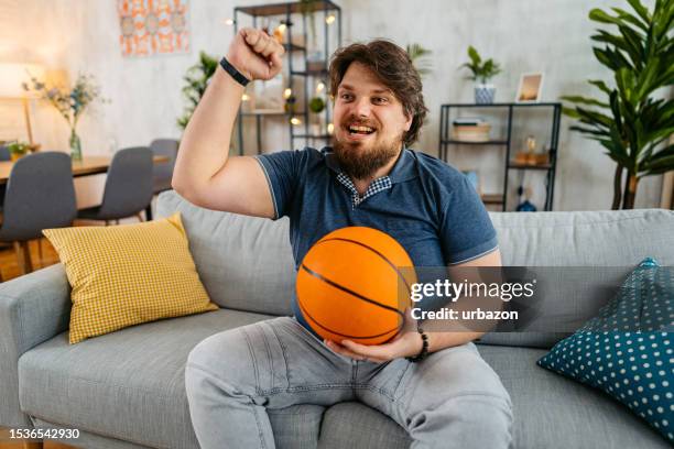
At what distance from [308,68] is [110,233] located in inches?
118

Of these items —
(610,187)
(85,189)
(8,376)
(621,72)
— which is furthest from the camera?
(85,189)

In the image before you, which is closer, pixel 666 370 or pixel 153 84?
pixel 666 370

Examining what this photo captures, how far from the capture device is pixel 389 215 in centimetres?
124

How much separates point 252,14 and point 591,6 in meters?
2.77

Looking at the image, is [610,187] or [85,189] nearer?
[610,187]

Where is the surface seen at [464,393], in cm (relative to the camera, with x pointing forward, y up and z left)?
(101, -34, -26)

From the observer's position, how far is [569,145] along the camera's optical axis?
3.89 m

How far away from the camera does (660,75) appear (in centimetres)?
272

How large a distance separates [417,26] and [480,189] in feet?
4.74

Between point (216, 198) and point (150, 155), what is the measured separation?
2.52m

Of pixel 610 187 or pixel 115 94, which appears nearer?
pixel 610 187

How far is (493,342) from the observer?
154cm

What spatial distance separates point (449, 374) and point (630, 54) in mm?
2634

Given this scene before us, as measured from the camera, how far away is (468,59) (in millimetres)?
4031

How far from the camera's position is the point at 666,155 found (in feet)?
9.47

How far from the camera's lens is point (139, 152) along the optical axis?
3348 mm

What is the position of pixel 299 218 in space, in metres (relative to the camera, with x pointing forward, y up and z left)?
(1.31, 0.02, 0.10)

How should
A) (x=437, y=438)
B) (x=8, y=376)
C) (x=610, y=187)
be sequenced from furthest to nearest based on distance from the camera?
(x=610, y=187), (x=8, y=376), (x=437, y=438)

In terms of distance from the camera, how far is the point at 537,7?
3.76 metres

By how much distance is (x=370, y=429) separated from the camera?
115 centimetres

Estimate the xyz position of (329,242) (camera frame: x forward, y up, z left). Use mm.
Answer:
(924, -34, 13)

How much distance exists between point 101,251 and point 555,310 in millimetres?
1443
